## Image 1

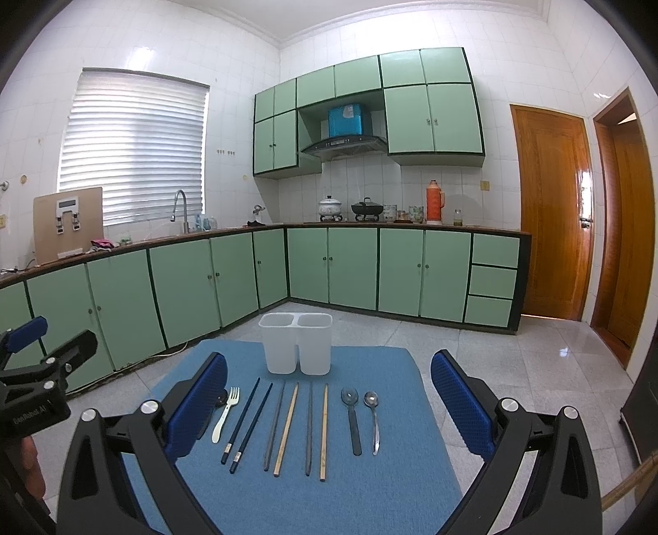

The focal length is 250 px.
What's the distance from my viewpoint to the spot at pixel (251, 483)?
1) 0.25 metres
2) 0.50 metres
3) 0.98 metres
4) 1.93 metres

1

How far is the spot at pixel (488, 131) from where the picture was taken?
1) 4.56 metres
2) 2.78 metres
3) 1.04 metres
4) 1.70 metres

4

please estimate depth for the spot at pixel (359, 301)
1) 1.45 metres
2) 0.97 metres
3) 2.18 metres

3

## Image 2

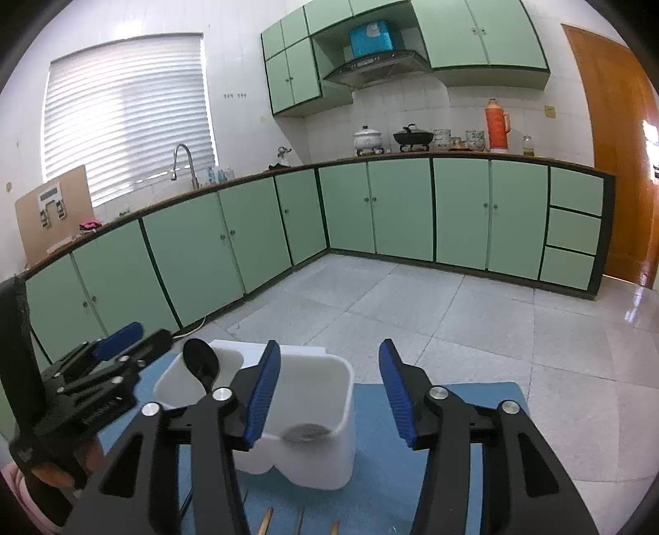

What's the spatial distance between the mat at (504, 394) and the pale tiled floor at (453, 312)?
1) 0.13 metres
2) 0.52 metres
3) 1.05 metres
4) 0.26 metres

3

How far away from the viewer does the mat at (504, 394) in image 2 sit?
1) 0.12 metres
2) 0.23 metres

2

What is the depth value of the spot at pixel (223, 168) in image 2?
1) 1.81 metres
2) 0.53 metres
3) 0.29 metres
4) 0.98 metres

1

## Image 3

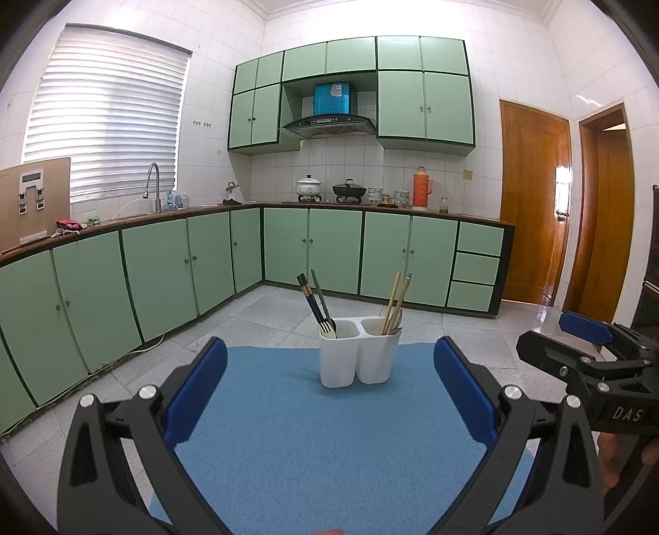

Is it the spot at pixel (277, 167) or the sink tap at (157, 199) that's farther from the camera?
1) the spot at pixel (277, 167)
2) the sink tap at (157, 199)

1

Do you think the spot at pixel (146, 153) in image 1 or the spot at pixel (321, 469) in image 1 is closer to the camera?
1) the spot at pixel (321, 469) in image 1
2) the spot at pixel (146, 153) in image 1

1

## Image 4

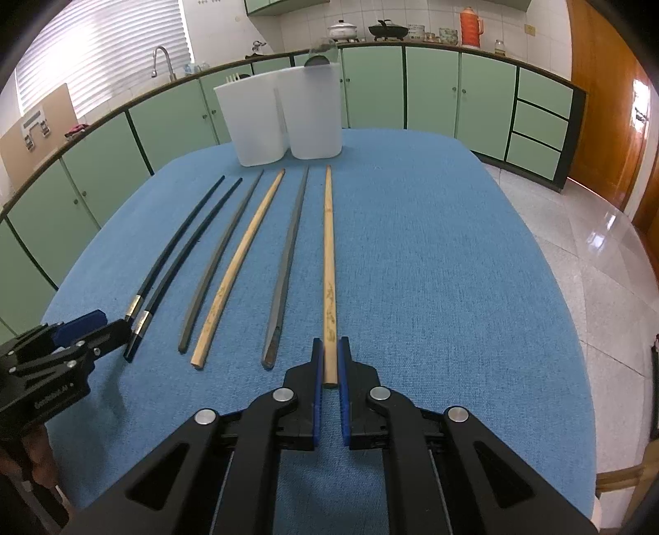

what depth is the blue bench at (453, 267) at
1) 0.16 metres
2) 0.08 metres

1

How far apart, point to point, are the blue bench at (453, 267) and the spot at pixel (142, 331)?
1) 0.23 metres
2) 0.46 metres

1

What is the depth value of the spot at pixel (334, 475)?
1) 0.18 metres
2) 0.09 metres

2

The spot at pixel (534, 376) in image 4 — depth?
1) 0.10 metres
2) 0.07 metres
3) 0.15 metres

1

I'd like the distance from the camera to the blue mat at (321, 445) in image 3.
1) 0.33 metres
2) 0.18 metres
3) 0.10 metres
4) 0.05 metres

1

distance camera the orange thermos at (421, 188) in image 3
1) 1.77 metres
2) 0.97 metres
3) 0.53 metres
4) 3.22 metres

1

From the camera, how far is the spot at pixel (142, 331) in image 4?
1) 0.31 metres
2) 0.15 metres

2

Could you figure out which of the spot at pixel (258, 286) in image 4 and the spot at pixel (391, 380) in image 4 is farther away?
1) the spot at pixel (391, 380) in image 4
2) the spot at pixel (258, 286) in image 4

2

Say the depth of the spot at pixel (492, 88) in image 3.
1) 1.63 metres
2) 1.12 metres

1

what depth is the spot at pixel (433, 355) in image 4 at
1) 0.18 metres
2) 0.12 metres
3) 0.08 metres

2

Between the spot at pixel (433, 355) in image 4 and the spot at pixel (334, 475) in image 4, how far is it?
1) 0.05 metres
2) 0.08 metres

2

